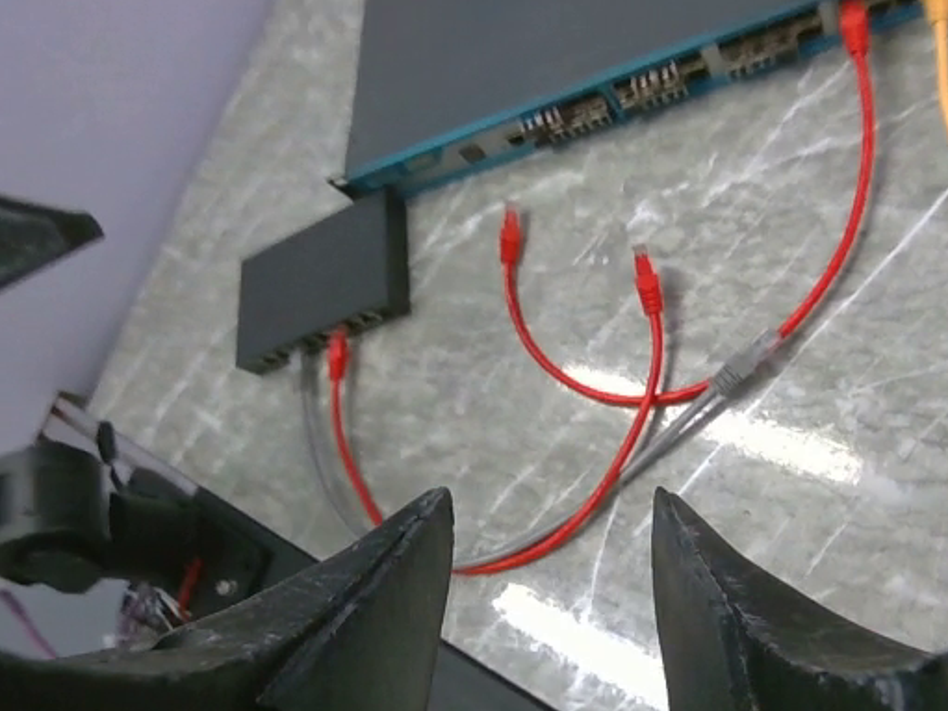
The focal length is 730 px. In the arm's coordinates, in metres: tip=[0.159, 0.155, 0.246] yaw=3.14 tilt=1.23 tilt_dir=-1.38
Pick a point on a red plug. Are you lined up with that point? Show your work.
Red plug: at (854, 17)
Going straight down, the gripper lands at: (812, 587)
Offset right in the picture ≈ 0.057 m
Offset up in the picture ≈ 0.294 m
Picture right, in the arm's axes = (cos(yaw), sin(yaw)) = (cos(3.14), sin(3.14)) = (-1.000, 0.002)
Picture up, in the arm's axes = (-sin(yaw), cos(yaw)) = (-0.002, -1.000)
Move = offset right · picture right + offset up · picture up = 0.057 · (-1.000, 0.002) + 0.294 · (-0.002, -1.000) = (-0.058, -0.294) m
Target = tip + move = (0.159, 0.155) + (-0.058, -0.294) = (0.101, -0.139) m
Length of the move = √((-0.058)² + (-0.294)²) = 0.300 m
Lined up (within 0.02 m)? 0.300 ≥ 0.02, so no
